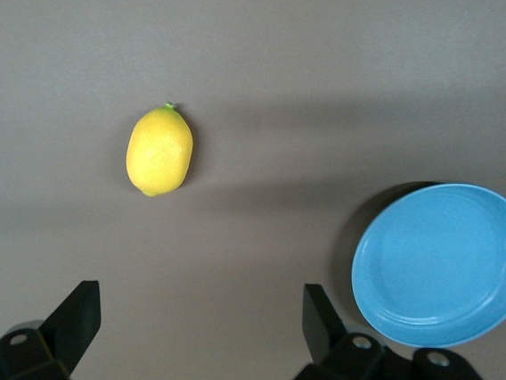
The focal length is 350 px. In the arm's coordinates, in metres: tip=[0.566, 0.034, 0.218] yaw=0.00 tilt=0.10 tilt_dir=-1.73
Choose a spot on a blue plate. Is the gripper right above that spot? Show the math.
Blue plate: pixel (435, 264)
Spot straight below the gripper: (217, 187)
Offset right in the picture ≈ 0.249 m
Offset up in the picture ≈ -0.095 m
Picture right, in the arm's axes = (cos(yaw), sin(yaw)) = (cos(0.00), sin(0.00)) = (1.000, 0.000)
Picture up, in the arm's axes = (-sin(yaw), cos(yaw)) = (0.000, 1.000)
Move = offset right × picture right + offset up × picture up = 0.249 × (1.000, 0.000) + (-0.095) × (0.000, 1.000) = (0.249, -0.095) m
Goal = tip + move = (0.566, 0.034) + (0.249, -0.095) = (0.815, -0.061) m
Distance to move = √(0.249² + (-0.095)²) = 0.267 m
Lined up (within 0.02 m)? 0.267 ≥ 0.02, so no
